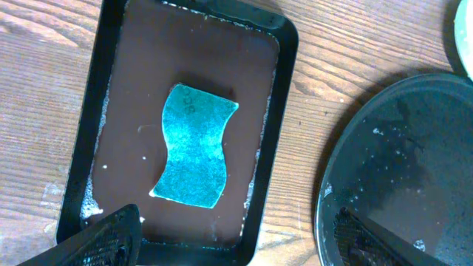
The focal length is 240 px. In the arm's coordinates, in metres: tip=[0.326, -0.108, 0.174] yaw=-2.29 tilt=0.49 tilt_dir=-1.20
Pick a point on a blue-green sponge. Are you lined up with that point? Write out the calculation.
Blue-green sponge: pixel (196, 143)
Spot straight below the gripper: (199, 160)
Error right in the image ≈ -0.004 m
Error up in the image ≈ 0.018 m
Image right, in the arm's axes = (cos(yaw), sin(yaw)) = (cos(-2.29), sin(-2.29)) = (-0.659, -0.752)
Image up, in the arm's axes = (-sin(yaw), cos(yaw)) = (0.752, -0.659)
Move = error right × image right + error up × image up = -0.004 × (-0.659, -0.752) + 0.018 × (0.752, -0.659) = (0.016, -0.009) m
New position = tip + move = (0.326, -0.108) + (0.016, -0.009) = (0.342, -0.117) m
Length of the move = √(0.016² + (-0.009)²) = 0.018 m
Lined up (within 0.02 m)? 0.018 < 0.02, so yes
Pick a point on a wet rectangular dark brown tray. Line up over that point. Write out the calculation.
Wet rectangular dark brown tray: pixel (114, 89)
Spot straight below the gripper: (199, 160)
Error right in the image ≈ -0.086 m
Error up in the image ≈ 0.074 m
Image right, in the arm's axes = (cos(yaw), sin(yaw)) = (cos(-2.29), sin(-2.29)) = (-0.659, -0.752)
Image up, in the arm's axes = (-sin(yaw), cos(yaw)) = (0.752, -0.659)
Move = error right × image right + error up × image up = -0.086 × (-0.659, -0.752) + 0.074 × (0.752, -0.659) = (0.112, 0.016) m
New position = tip + move = (0.326, -0.108) + (0.112, 0.016) = (0.438, -0.092) m
Length of the move = √(0.112² + 0.016²) = 0.113 m
Lined up before moving (within 0.02 m)? 0.113 ≥ 0.02, so no
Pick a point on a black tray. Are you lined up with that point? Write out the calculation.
Black tray: pixel (244, 148)
Spot straight below the gripper: (199, 160)
Error right in the image ≈ 0.053 m
Error up in the image ≈ 0.013 m
Image right, in the arm's axes = (cos(yaw), sin(yaw)) = (cos(-2.29), sin(-2.29)) = (-0.659, -0.752)
Image up, in the arm's axes = (-sin(yaw), cos(yaw)) = (0.752, -0.659)
Move = error right × image right + error up × image up = 0.053 × (-0.659, -0.752) + 0.013 × (0.752, -0.659) = (-0.025, -0.048) m
New position = tip + move = (0.326, -0.108) + (-0.025, -0.048) = (0.301, -0.156) m
Length of the move = √((-0.025)² + (-0.048)²) = 0.054 m
Lined up (within 0.02 m)? 0.054 ≥ 0.02, so no
